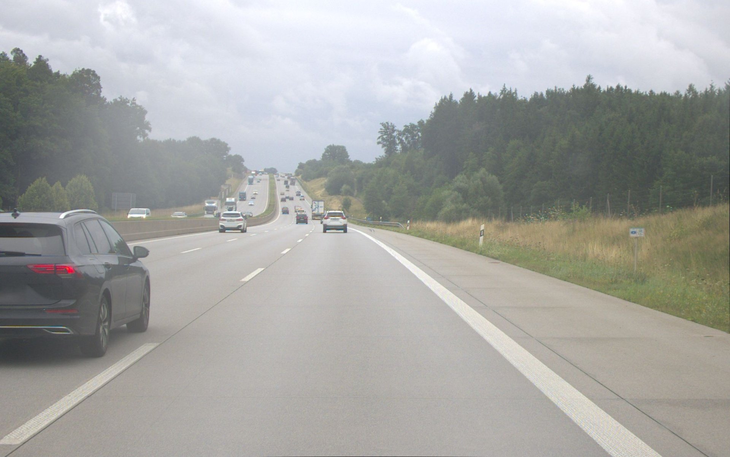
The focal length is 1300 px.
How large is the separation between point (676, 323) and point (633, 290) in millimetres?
5987

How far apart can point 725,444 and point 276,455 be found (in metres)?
2.93

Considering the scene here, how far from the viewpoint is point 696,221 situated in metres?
40.3

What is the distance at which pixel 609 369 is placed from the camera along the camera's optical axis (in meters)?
12.5

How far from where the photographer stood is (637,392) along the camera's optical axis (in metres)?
11.1

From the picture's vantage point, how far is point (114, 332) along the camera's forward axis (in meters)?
13.1

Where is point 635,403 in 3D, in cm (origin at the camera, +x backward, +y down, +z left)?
(-1025, 141, -215)

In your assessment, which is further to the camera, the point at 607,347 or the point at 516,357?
the point at 607,347

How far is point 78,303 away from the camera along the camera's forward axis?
36.8 feet

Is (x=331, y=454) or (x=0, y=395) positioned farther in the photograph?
(x=0, y=395)

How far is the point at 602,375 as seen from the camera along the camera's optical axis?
12.1m

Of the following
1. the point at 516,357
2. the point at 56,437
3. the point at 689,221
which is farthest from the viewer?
the point at 689,221

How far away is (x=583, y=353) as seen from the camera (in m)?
14.0

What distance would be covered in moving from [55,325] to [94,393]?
646mm

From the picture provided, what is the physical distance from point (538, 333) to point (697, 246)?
2073 cm

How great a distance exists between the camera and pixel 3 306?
10.1 metres

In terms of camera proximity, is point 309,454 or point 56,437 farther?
point 56,437

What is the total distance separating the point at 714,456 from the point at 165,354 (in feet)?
22.4

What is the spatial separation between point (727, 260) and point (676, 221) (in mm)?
12437

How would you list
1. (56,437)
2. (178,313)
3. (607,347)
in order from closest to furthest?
(56,437), (607,347), (178,313)

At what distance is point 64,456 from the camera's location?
315 inches

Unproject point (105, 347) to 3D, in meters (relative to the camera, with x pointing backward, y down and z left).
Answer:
(-13.44, 1.26, 2.65)

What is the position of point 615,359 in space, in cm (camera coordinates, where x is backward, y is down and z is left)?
(-1336, 138, -260)
